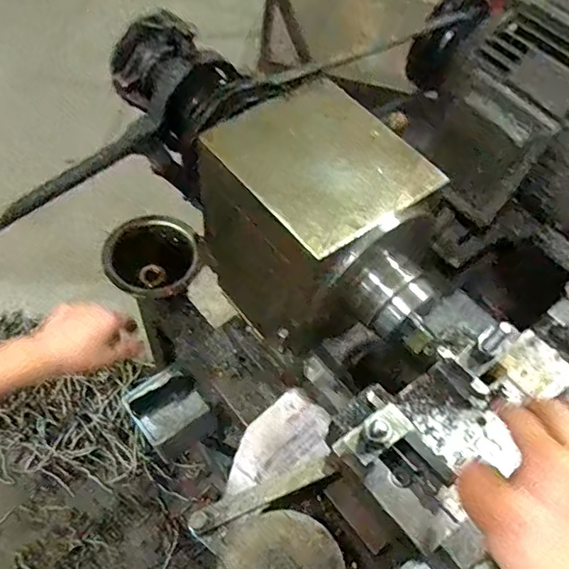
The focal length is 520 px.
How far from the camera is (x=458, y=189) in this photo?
2.207ft

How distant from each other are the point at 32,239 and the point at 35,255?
4.9cm

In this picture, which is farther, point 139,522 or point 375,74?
point 375,74

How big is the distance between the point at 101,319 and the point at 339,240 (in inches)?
10.57

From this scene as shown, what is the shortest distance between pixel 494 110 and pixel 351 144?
21.1 cm

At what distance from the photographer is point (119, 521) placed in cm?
120.1

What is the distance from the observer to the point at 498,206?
0.648 metres

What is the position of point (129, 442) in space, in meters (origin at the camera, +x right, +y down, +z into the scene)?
(-0.396, 0.402, 1.273)

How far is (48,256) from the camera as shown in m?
1.613

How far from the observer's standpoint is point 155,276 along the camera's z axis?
737mm

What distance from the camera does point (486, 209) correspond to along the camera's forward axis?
654mm

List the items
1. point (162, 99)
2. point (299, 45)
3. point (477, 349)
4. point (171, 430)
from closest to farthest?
point (477, 349), point (162, 99), point (171, 430), point (299, 45)

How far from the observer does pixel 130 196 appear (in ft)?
5.489

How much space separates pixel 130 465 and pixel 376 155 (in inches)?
41.34

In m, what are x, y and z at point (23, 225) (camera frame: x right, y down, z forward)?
(-0.763, -0.166, 1.536)

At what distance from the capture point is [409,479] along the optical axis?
0.423 meters

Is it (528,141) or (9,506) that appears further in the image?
(9,506)

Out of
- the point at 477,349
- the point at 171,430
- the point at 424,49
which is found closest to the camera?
the point at 477,349

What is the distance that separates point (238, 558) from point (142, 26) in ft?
1.859

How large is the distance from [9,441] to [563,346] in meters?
1.272

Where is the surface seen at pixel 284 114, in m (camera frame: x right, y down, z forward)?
(-0.001, -0.157, 0.526)

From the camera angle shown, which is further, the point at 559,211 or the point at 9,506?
the point at 9,506

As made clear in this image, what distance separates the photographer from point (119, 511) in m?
1.209
